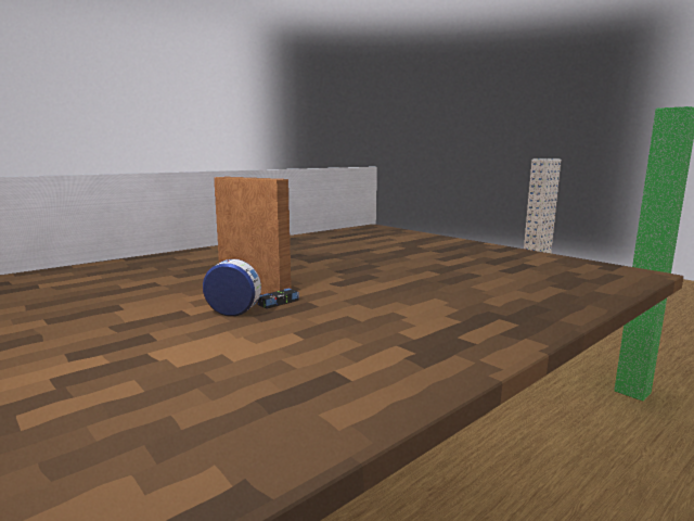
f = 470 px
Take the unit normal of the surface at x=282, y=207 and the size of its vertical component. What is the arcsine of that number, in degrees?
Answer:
0
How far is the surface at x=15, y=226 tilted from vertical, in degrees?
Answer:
0
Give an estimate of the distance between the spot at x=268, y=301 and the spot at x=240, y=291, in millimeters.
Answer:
64
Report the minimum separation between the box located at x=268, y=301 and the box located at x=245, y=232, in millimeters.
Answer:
6
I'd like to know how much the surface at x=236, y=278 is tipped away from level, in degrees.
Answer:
90
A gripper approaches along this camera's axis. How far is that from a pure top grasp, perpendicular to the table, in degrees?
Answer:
77
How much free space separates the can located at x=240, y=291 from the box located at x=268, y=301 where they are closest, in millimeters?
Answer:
18
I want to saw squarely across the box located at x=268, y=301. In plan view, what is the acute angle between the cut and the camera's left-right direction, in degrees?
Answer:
47
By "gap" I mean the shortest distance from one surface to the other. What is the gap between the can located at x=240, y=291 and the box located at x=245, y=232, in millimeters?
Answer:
72
